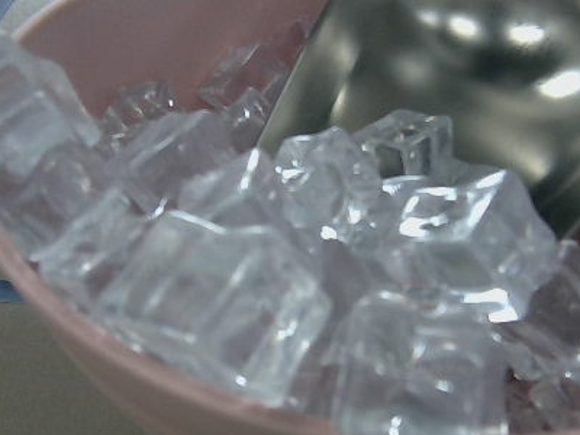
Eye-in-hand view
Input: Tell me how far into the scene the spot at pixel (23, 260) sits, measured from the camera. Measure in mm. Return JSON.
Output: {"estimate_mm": 123}
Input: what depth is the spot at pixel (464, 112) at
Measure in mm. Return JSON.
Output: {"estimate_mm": 203}
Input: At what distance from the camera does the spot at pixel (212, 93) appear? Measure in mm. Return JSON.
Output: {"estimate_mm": 235}
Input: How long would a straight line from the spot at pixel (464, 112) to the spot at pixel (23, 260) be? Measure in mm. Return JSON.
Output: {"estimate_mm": 134}
